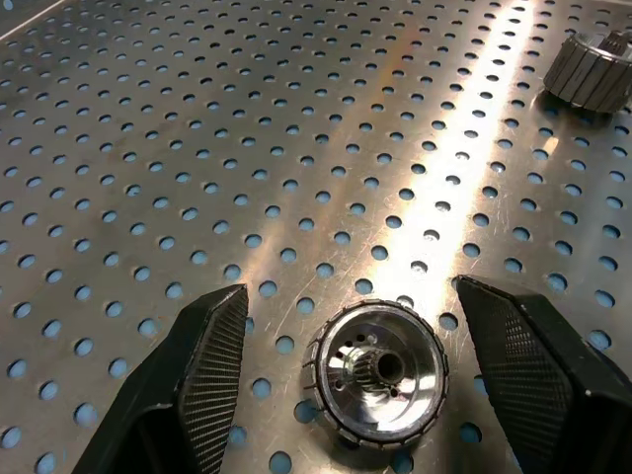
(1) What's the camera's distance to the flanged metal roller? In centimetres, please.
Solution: ~9.9 cm
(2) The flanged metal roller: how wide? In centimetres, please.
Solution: ~3.6 cm
